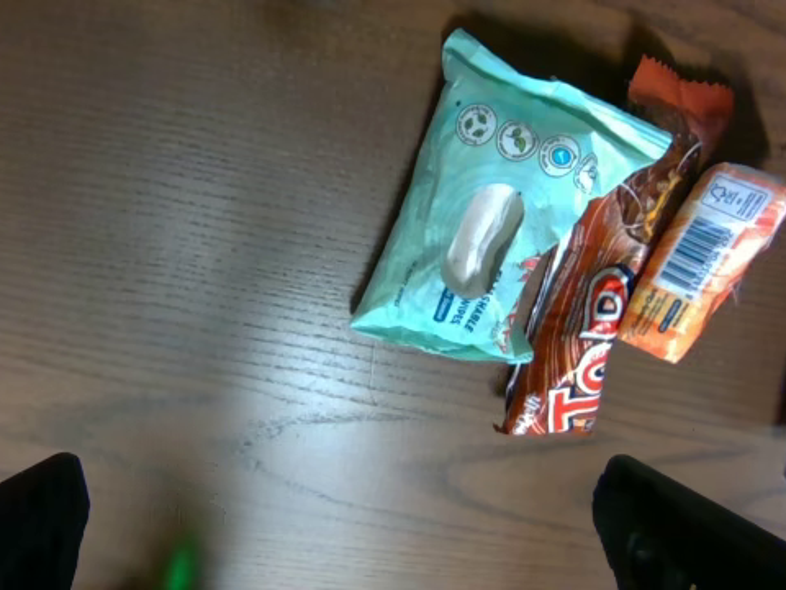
Identify whether the orange packet seen at (703, 261) is left or right of the gripper in the image. Answer: Right.
How much should the claw move across and up or down to aim at the teal pouch seen at (493, 207)? A rough figure will do. Answer: Right by 0.06 meters and up by 0.02 meters.
How should I move, left or right, to get my gripper in line with the brown candy bar seen at (582, 320)? Answer: Right.
Along the direction of approach, how far does the brown candy bar seen at (582, 320) lie ahead of the tips? A rough figure will do. Answer: 0.12 meters.
